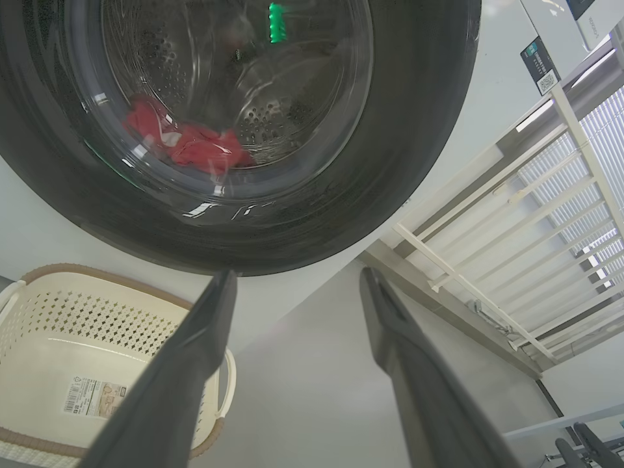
Query: From the camera, how far is the surface at (x=529, y=306)?
Result: 200.5 centimetres
Query: Give me the range from the camera to the surface at (x=353, y=407).
Result: 82.2 centimetres
Query: Which one is farther, camera-wise: the surface at (x=79, y=350) or the surface at (x=524, y=226)?
Result: the surface at (x=524, y=226)
Query: Taking 41 centimetres as the threshold, is the surface at (x=415, y=57) beyond it from the camera?
Result: no
Query: Could you estimate how far the surface at (x=260, y=262) is from the camera?
Result: 40.5 centimetres
Query: What's the range from the camera to the surface at (x=175, y=136)?
Result: 40.4 centimetres
